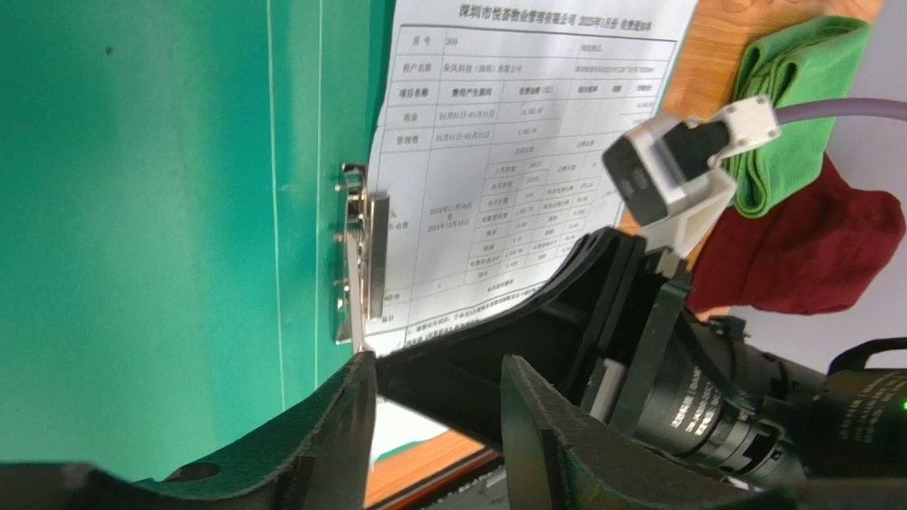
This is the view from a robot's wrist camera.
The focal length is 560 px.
Is the separation between the folder at (79, 177) and the tool tip below 6.3 centimetres? Answer yes or no. No.
How much more forward travel do the fingers need to be level with the metal clip at (361, 260)? Give it in cm. The forward offset of the metal clip at (361, 260) from the gripper's fingertips along the gripper's axis is 10.8 centimetres.
Should the hand be moved left or right to match up with the metal clip at (361, 260)? To bring the tool in line with the metal clip at (361, 260), nudge it left.
